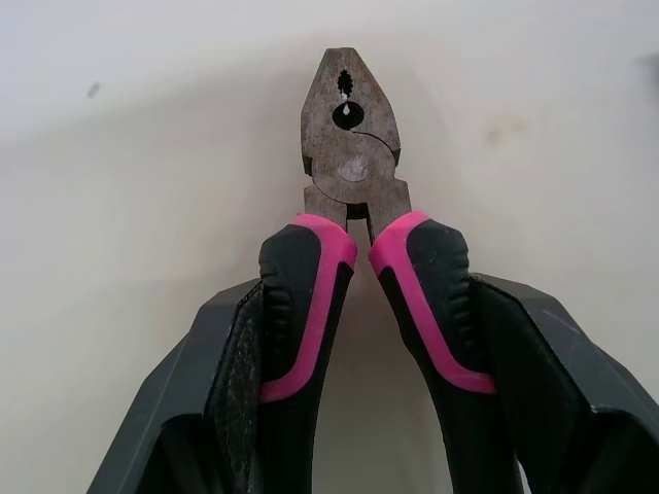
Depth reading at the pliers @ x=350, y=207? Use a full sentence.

The pliers @ x=350, y=207 has a depth from the camera of 10 cm.

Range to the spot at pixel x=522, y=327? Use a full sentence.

Along the camera's viewing axis, the spot at pixel x=522, y=327 is 7 cm out.

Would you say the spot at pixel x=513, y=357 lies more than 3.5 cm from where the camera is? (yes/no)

yes

